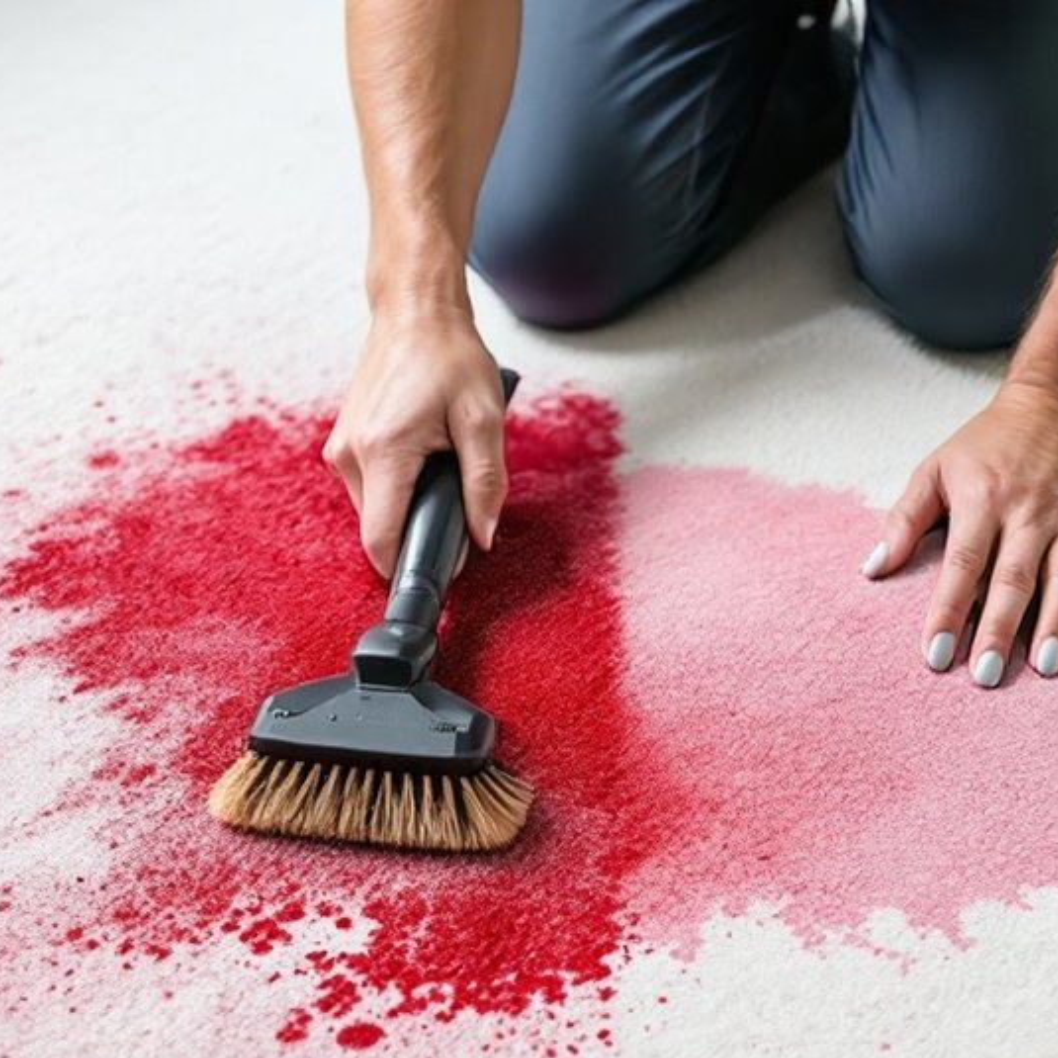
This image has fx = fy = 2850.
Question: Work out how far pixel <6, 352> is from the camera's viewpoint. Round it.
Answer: 182 cm.

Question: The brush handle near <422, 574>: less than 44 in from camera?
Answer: No.

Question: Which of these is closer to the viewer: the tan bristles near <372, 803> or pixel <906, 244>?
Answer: The tan bristles near <372, 803>.

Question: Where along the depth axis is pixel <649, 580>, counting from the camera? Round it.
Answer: 159 cm.

